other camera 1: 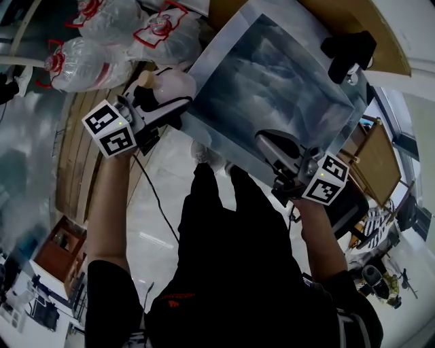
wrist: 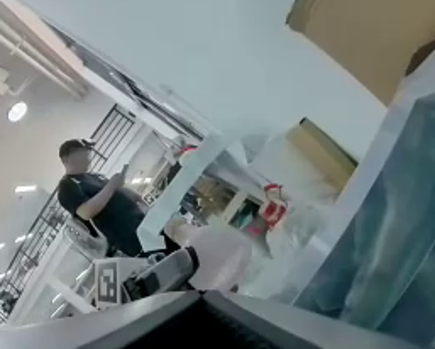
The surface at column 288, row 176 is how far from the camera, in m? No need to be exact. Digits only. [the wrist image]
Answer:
1.08
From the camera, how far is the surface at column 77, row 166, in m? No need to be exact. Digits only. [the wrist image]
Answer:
1.67
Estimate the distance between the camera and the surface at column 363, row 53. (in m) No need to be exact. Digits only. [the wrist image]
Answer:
0.43
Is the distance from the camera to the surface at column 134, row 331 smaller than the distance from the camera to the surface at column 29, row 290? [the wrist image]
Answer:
yes
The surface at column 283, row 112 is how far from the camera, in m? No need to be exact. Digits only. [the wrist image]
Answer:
0.96
